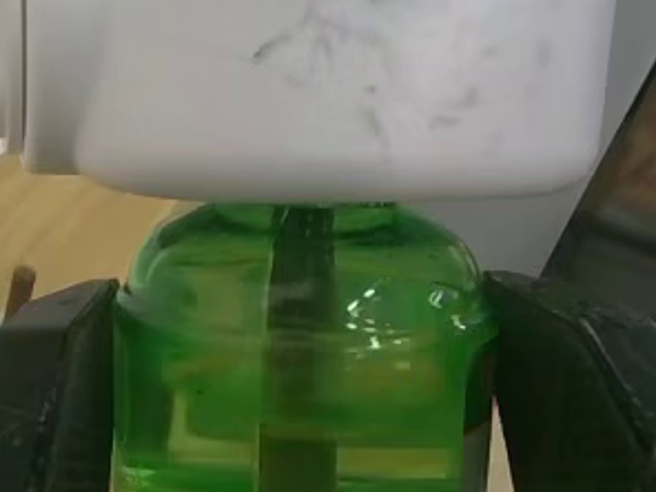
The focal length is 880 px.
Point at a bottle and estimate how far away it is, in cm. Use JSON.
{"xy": [304, 346], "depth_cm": 8.3}
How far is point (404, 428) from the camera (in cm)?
8.5
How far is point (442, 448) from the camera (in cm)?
8.6
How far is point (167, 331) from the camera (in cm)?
8.7
